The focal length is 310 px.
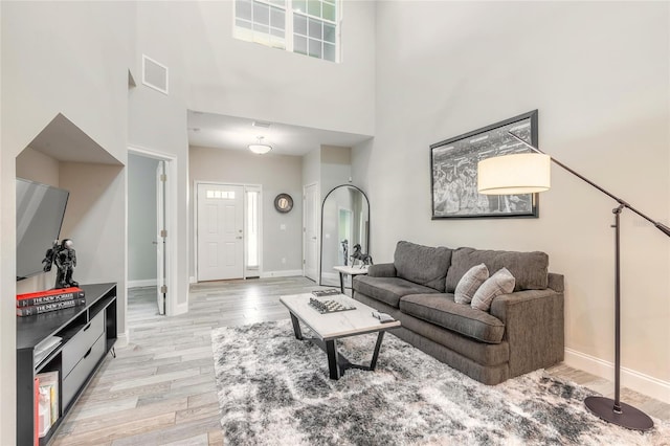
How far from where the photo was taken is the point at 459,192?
12.2 feet

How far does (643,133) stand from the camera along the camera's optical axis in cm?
220

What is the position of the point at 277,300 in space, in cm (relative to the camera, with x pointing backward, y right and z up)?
(-477, -87, -119)

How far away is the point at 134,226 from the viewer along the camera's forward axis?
5.80m

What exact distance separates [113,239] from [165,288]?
4.28 ft

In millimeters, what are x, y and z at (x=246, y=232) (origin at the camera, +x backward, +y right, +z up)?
(-6613, -1878, -211)

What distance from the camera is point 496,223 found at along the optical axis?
10.7 feet

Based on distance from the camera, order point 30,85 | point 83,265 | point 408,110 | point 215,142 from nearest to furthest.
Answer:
point 30,85, point 83,265, point 408,110, point 215,142

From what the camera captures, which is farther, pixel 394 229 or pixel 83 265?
pixel 394 229

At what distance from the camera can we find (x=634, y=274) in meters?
2.26

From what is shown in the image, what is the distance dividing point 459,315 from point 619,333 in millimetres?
936

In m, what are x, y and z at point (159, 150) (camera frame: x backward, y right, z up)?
(-3.78, -2.13, 0.88)

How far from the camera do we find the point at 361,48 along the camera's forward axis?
5395 mm

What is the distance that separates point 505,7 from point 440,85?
3.32 feet

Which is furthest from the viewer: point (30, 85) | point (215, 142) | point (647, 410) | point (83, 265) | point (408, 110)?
point (215, 142)

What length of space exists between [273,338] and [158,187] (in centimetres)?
265

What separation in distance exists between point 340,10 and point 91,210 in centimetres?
497

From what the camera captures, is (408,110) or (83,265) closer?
(83,265)

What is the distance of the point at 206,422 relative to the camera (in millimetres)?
1897

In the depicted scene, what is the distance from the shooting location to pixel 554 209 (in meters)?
2.74

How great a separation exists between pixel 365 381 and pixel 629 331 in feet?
6.47

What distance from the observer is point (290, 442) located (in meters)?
1.67

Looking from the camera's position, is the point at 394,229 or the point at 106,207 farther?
the point at 394,229
